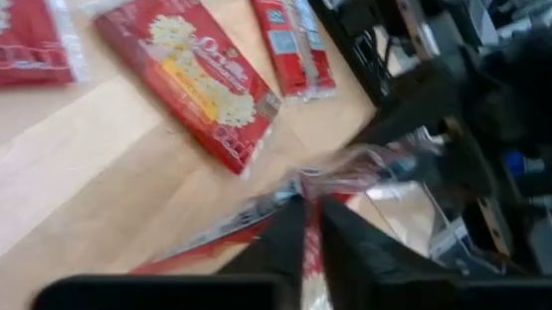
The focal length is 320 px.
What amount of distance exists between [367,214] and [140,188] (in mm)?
289

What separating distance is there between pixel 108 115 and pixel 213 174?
0.091 meters

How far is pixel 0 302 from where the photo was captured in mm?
167

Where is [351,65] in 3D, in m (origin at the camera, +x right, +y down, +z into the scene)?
(0.114, -0.135, 0.483)

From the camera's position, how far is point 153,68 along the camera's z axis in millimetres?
249

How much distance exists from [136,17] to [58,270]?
0.186 metres

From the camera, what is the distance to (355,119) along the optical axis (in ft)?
1.503

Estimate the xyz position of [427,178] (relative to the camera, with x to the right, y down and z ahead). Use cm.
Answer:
(7.8, 1.2, 16.5)

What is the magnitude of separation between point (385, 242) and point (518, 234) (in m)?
0.150

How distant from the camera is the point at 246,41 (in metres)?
0.344

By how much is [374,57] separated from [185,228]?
398 mm

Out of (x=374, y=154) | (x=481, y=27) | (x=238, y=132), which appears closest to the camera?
(x=374, y=154)

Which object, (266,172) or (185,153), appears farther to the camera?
(266,172)

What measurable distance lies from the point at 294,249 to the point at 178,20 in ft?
0.866

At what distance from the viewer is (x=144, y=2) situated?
25.9cm

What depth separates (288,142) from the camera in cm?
34.9

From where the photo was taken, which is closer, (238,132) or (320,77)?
(238,132)

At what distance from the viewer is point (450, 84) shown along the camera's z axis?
15.1cm

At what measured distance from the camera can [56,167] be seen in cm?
19.9

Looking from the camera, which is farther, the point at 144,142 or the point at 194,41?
the point at 194,41

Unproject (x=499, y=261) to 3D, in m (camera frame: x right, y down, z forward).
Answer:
(0.132, 0.063, 0.186)

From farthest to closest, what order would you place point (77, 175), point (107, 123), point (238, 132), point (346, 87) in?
1. point (346, 87)
2. point (238, 132)
3. point (107, 123)
4. point (77, 175)

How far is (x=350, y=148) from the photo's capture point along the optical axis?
0.552ft
